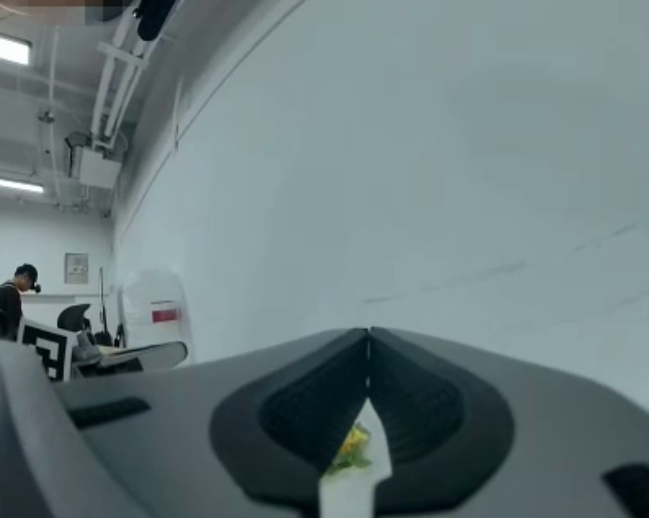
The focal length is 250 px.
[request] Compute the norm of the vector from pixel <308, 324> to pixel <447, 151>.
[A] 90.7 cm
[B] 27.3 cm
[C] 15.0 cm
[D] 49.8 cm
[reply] D
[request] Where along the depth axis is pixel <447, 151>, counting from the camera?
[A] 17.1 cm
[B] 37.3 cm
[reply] B
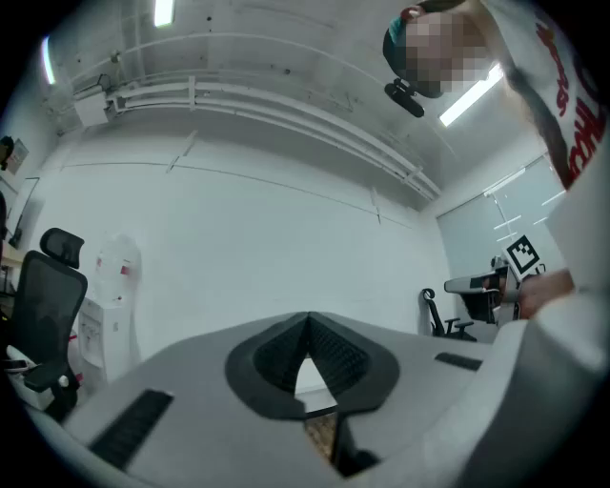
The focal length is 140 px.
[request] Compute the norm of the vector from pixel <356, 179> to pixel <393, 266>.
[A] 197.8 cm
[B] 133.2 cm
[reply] B
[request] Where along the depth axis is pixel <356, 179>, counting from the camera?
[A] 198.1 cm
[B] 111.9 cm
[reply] A
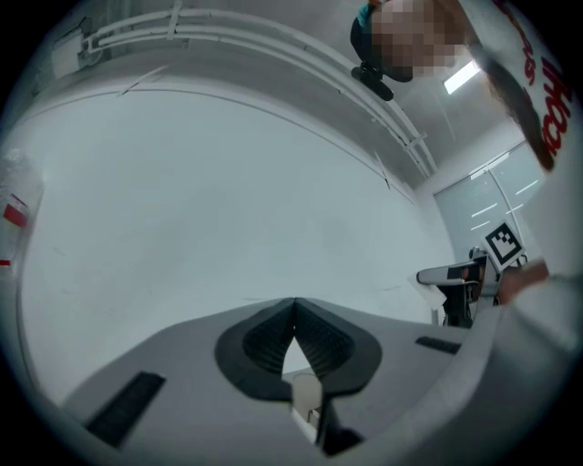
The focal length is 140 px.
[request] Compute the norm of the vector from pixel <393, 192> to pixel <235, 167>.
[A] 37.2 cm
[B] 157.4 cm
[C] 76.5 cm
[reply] B
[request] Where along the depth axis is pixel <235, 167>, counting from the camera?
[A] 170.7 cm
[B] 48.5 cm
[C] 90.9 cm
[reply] B
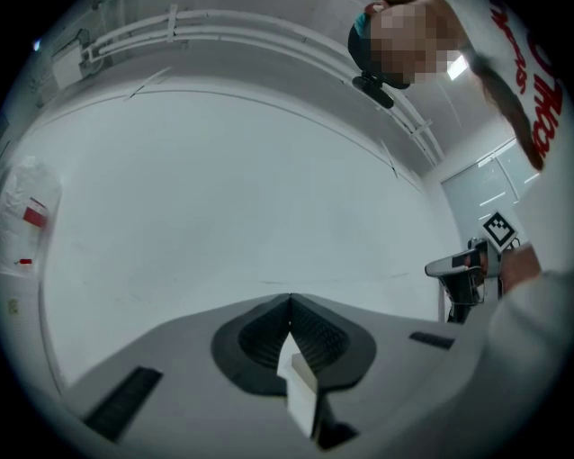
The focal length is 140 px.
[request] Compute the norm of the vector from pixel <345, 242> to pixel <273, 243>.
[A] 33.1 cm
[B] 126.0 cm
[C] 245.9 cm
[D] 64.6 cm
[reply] A
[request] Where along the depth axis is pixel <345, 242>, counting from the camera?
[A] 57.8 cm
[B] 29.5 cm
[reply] A
